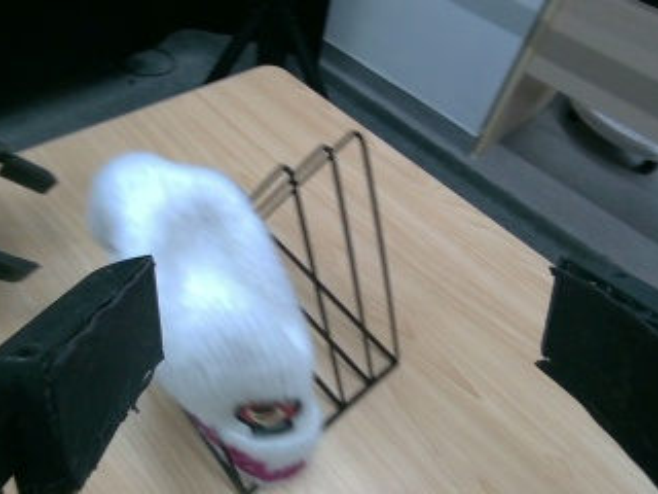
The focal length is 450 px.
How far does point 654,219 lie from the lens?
4.821 ft

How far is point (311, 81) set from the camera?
146.4cm

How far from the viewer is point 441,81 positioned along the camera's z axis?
1491 mm

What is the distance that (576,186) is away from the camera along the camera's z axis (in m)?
1.519

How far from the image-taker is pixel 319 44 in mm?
1580

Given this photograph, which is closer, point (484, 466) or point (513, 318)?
point (484, 466)

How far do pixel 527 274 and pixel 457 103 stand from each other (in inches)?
45.93

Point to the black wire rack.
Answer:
[342,256]

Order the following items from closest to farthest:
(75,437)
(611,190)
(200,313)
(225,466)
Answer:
(75,437), (200,313), (225,466), (611,190)

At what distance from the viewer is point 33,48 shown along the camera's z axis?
1.330 meters

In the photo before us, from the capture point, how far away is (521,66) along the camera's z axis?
4.267 ft

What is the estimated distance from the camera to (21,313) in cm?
35.1

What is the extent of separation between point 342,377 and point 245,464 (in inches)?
4.45

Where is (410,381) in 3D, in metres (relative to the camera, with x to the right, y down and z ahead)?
(0.067, 0.111, 0.369)

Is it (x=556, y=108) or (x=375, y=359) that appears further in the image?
(x=556, y=108)

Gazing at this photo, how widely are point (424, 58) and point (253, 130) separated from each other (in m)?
1.145

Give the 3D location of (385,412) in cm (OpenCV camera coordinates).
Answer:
(4.4, 13.0, 35.0)

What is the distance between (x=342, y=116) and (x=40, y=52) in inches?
50.19
